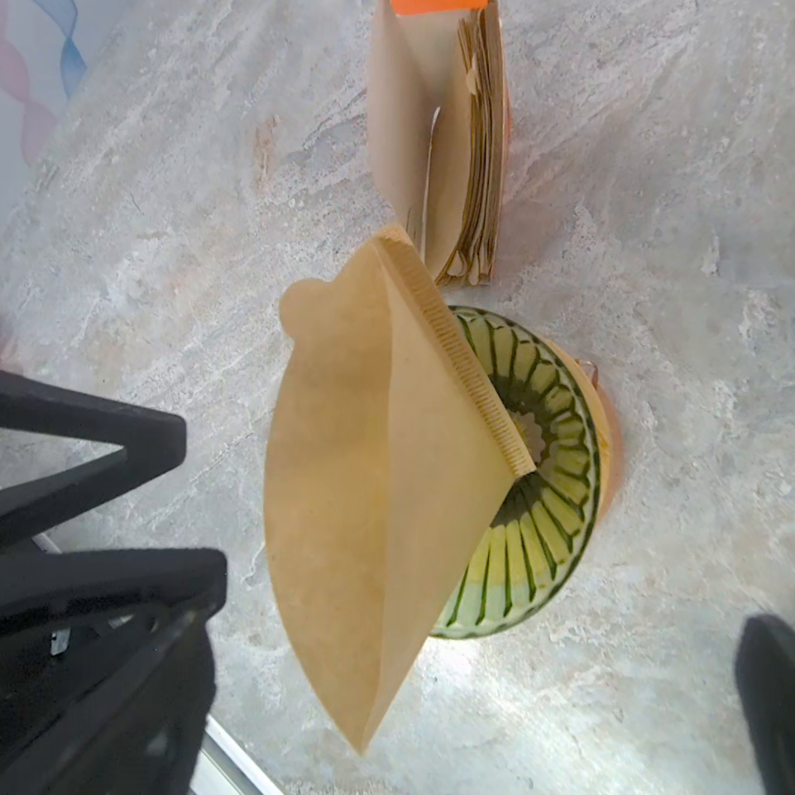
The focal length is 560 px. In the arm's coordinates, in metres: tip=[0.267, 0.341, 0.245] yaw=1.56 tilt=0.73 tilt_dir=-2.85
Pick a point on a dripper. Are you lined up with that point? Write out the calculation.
Dripper: pixel (543, 519)
Spot straight below the gripper: (553, 548)
Gap right in the picture ≈ -0.005 m
Gap up in the picture ≈ 0.009 m
Picture right, in the arm's axes = (cos(yaw), sin(yaw)) = (cos(1.56), sin(1.56)) = (0.011, 1.000)
Picture up, in the arm's axes = (-sin(yaw), cos(yaw)) = (-1.000, 0.011)
Move = gap right * picture right + gap up * picture up = -0.005 * (0.011, 1.000) + 0.009 * (-1.000, 0.011) = (-0.009, -0.005) m
Target = tip + move = (0.267, 0.341) + (-0.009, -0.005) = (0.258, 0.336) m
Distance to move = sqrt((-0.009)^2 + (-0.005)^2) = 0.010 m
Lined up (within 0.02 m)? 0.010 < 0.02, so yes
